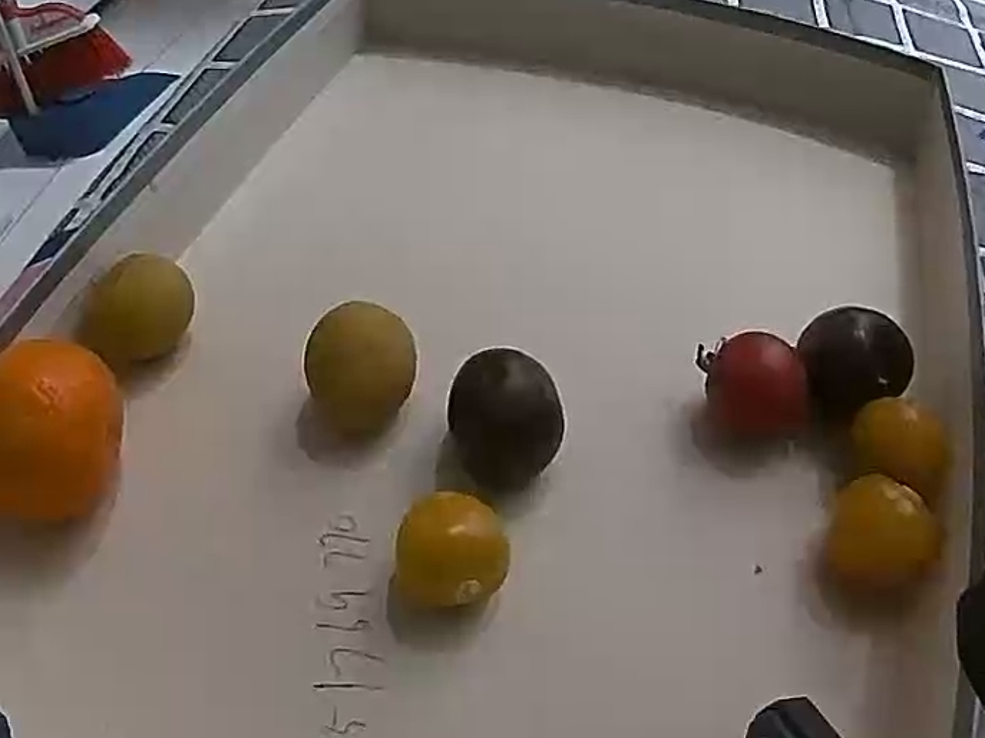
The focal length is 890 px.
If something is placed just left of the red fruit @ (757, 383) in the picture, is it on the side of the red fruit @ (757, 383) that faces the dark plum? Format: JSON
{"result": "yes"}
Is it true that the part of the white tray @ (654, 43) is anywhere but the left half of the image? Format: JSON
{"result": "yes"}
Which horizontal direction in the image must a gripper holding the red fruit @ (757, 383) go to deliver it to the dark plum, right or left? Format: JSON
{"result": "left"}
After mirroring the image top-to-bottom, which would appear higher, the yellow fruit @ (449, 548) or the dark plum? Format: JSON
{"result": "the yellow fruit"}
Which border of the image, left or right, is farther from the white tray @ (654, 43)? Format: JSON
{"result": "left"}
